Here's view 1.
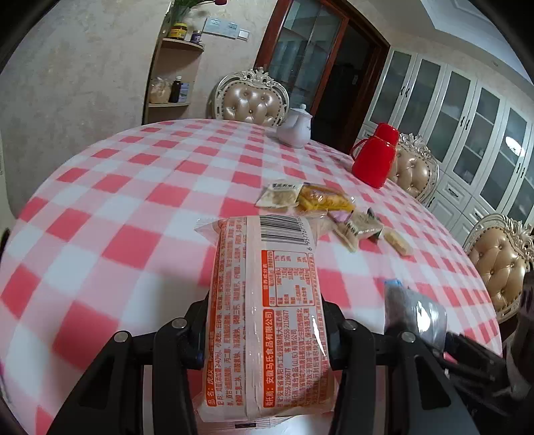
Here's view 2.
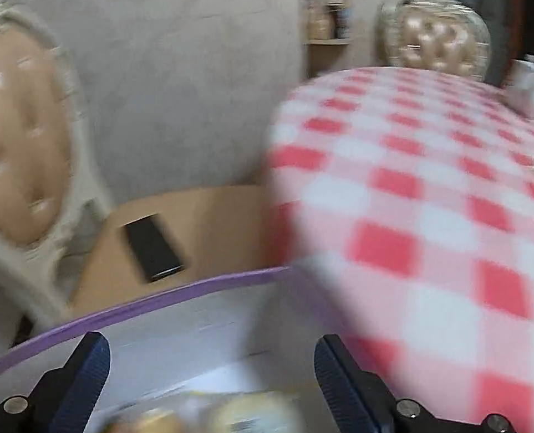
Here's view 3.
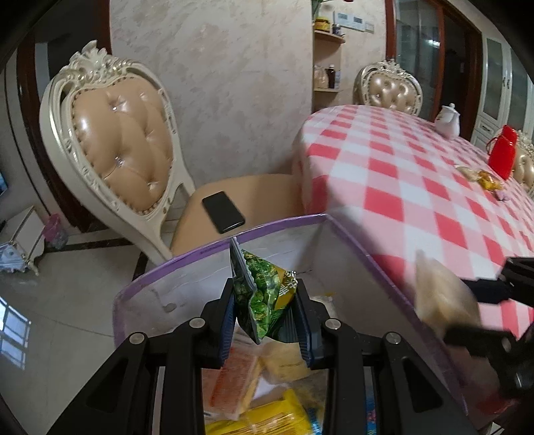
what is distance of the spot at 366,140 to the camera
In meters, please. roughly 0.380 meters
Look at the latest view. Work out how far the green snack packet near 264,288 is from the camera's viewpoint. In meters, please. roughly 0.096 meters
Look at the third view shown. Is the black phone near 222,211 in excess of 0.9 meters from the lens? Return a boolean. false
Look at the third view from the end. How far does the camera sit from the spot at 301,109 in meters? roughly 0.627 meters
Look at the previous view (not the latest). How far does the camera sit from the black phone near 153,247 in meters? roughly 0.577 meters
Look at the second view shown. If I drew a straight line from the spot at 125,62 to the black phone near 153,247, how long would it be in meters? roughly 0.668 meters
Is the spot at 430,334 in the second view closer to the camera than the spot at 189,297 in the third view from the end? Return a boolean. false
